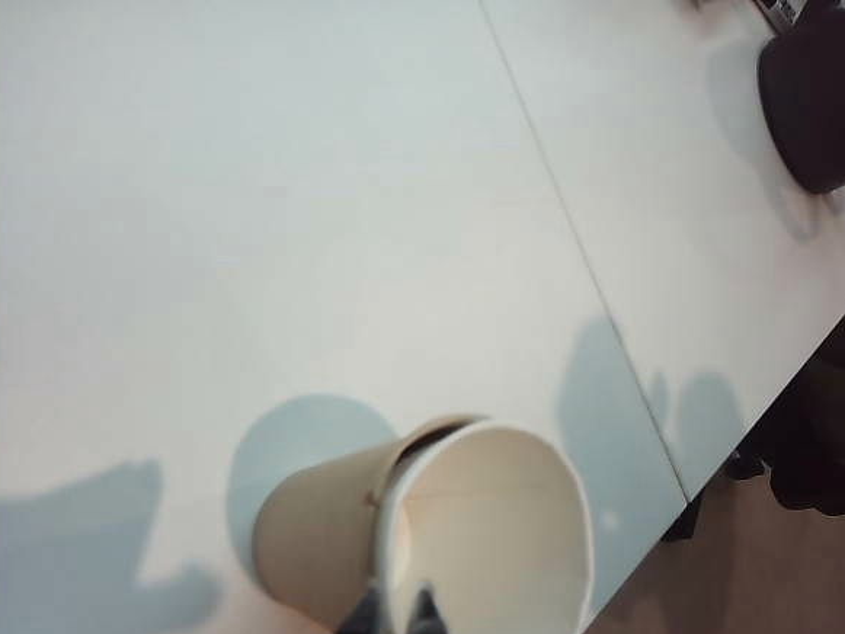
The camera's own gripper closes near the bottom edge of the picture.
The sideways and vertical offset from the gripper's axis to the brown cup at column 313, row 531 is 4 centimeters left and 6 centimeters down.
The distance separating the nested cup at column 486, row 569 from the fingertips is 13 centimeters.
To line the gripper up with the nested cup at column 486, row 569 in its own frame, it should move 2 centimeters right and 9 centimeters down.
